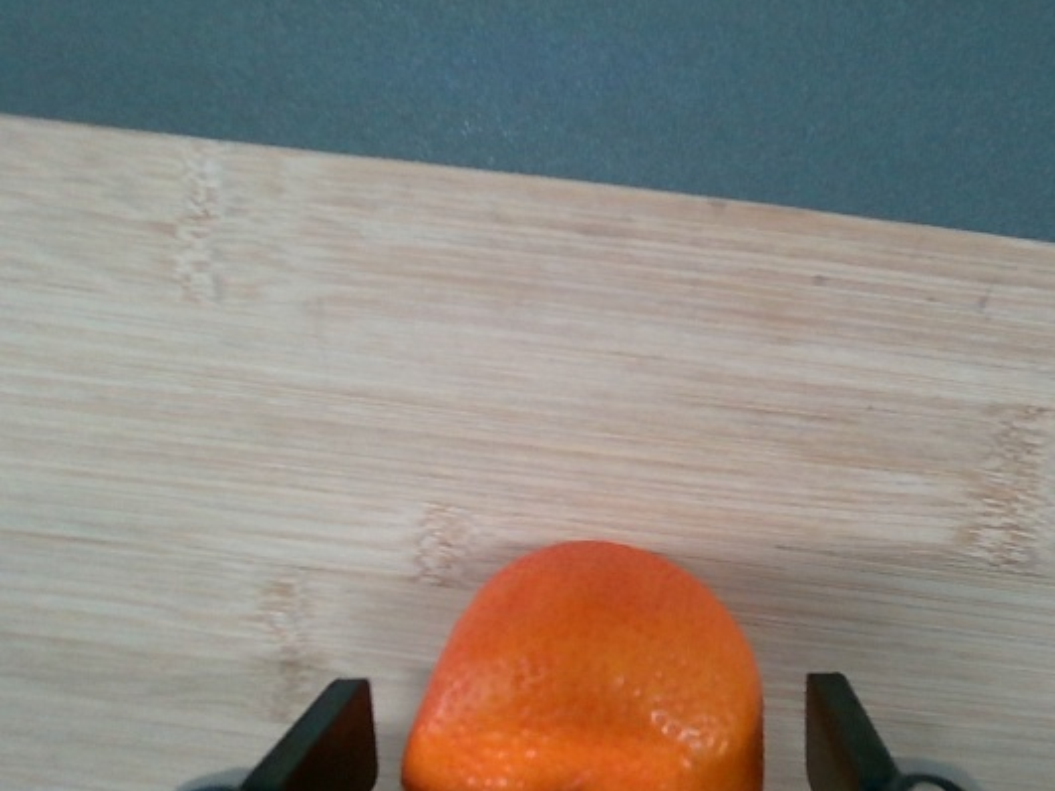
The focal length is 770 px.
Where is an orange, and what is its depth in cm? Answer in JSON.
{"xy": [585, 758], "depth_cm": 12.0}
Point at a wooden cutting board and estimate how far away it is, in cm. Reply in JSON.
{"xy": [310, 388], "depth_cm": 17.0}
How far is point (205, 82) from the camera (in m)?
0.174
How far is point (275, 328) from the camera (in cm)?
16.9
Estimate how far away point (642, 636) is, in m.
0.131
